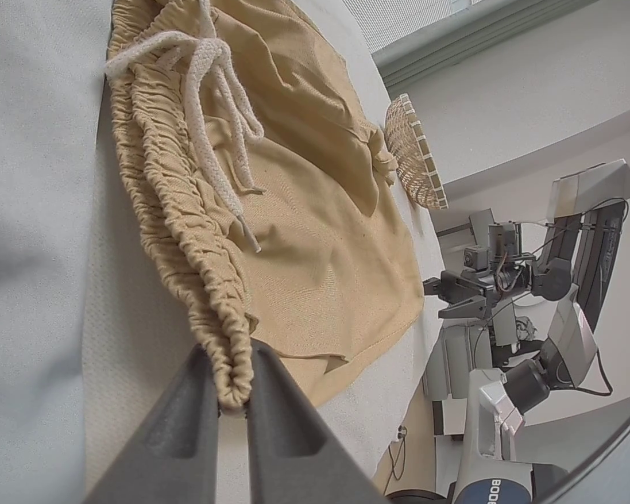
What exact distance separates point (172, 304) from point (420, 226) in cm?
68.0

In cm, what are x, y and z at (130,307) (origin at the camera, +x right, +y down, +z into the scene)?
(-6.4, 2.2, 9.3)

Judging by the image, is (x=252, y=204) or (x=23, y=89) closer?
(x=23, y=89)

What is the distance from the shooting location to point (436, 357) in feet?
7.811

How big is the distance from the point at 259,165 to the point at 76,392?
0.461 feet

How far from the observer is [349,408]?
237 mm

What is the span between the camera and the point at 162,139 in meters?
0.092

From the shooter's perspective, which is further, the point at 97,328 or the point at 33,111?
the point at 97,328

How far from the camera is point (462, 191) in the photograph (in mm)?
2239

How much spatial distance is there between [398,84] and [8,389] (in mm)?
2295

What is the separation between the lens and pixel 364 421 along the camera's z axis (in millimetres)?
262

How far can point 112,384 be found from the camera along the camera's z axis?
82 millimetres

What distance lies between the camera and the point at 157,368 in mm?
99

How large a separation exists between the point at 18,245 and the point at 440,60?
227.4 centimetres

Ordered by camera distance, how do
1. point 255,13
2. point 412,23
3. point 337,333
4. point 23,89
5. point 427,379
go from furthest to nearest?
point 427,379, point 412,23, point 337,333, point 255,13, point 23,89

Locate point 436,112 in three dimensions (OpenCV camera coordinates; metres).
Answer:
(0.881, -0.896, 1.916)

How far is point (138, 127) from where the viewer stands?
88 millimetres

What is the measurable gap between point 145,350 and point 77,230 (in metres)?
0.050

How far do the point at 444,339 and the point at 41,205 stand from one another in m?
2.661

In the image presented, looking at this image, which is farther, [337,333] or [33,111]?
[337,333]

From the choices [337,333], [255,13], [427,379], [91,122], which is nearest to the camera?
[91,122]

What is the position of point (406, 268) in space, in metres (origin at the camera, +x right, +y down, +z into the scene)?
(0.127, 0.025, 0.428)

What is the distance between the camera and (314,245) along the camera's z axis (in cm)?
19.3
